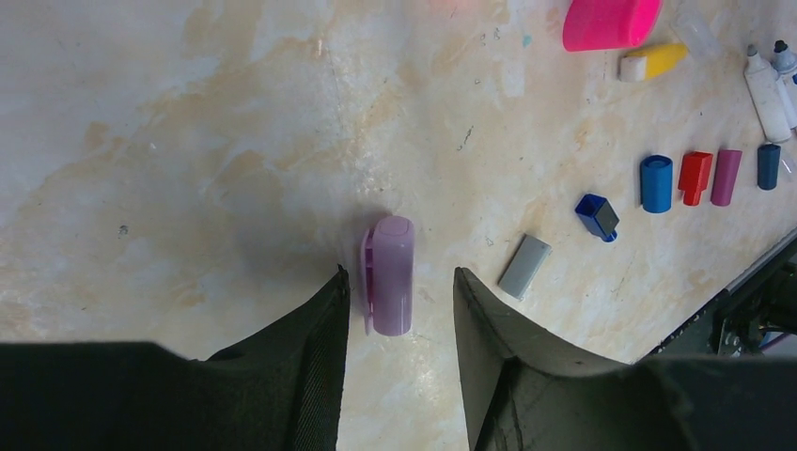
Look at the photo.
1. What is the Euclidean distance from the gripper fingertips to the lilac pen cap located at (388, 241)?
A: 1.2 inches B: 0.7 inches C: 1.9 inches
B
2. How far sideways must you move the gripper to be aligned with the purple cap located at (728, 157)?
A: right by 8.7 inches B: left by 8.7 inches
A
3. What's the forward offset of the purple cap located at (728, 157) from the fingertips along the tool axis?
A: 1.2 inches B: 0.5 inches C: 5.2 inches D: 2.4 inches
C
